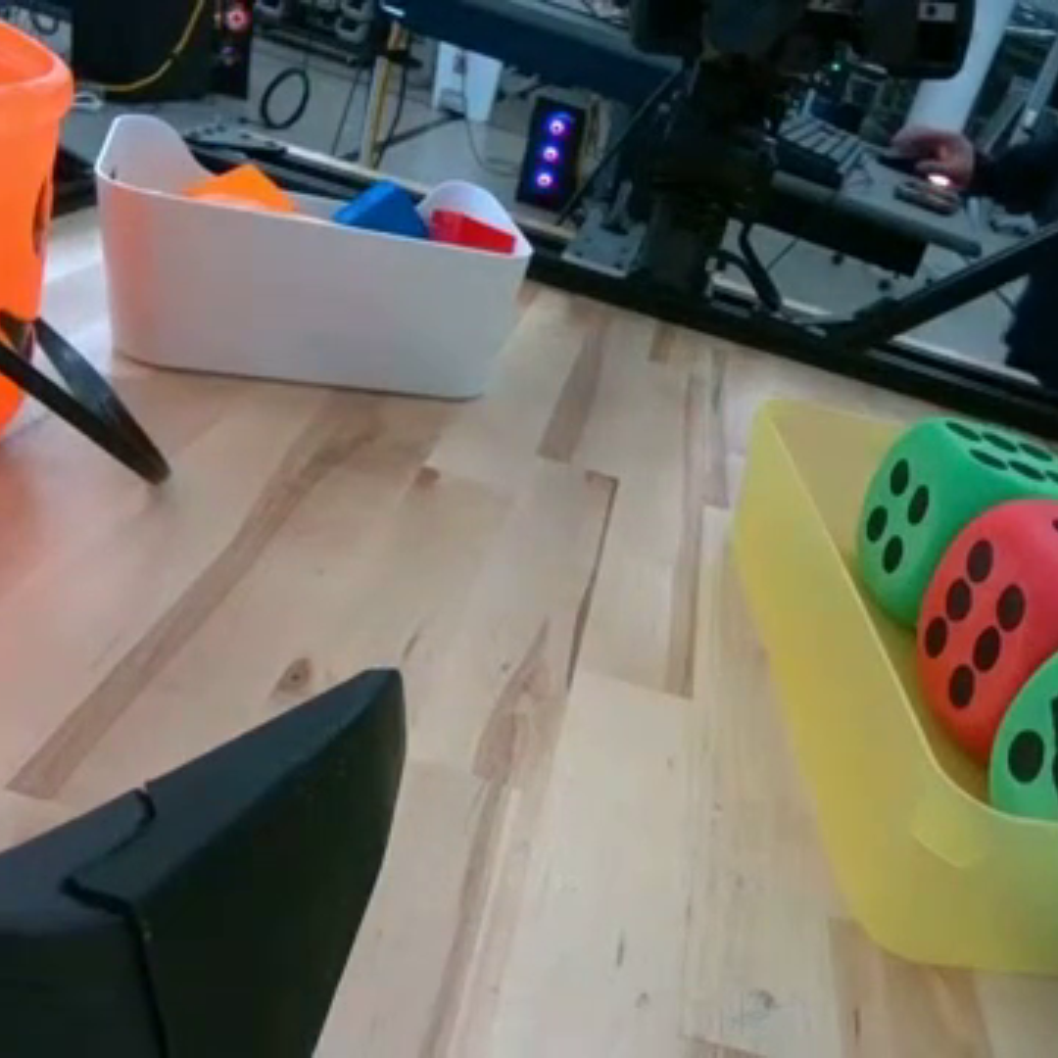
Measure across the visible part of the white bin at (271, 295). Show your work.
Physical span ≈ 18.4 cm
Edges: (105, 230), (516, 317)
Span in pixels = √((516 - 105)² + (317 - 230)²) = 420 px
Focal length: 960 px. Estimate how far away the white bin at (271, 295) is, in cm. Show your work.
Distance from the camera = focal length × physical span / span in pixels = 960 × 18.4 / 420 = 42.1 cm
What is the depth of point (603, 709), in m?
0.325
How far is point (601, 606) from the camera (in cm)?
37.8
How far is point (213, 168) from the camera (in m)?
0.686
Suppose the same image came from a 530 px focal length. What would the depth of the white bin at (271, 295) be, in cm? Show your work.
Distance from the camera = focal length × physical span / span in pixels = 530 × 18.4 / 420 = 23.2 cm
